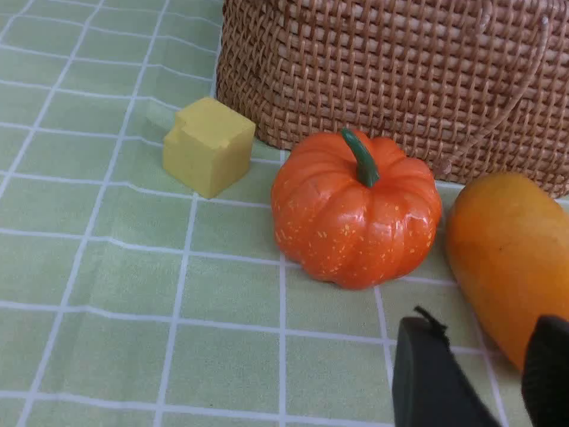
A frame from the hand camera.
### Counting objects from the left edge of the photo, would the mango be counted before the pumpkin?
no

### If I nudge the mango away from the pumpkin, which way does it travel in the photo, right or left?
right

